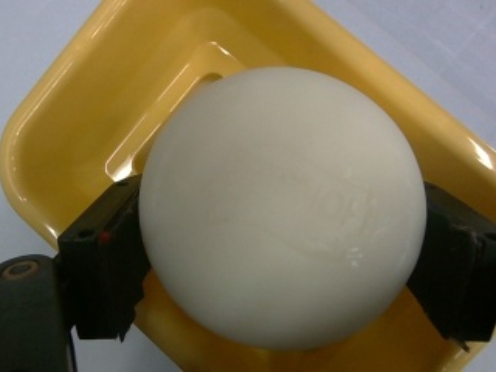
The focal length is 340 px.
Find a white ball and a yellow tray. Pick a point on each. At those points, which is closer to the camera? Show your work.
White ball: pixel (282, 194), depth ≈ 6.4 cm
Yellow tray: pixel (152, 47), depth ≈ 10.6 cm
Compare the depths: 6.4 < 10.6
Closer: white ball
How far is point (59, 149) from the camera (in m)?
0.104
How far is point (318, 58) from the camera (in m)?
0.088
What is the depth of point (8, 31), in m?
0.131
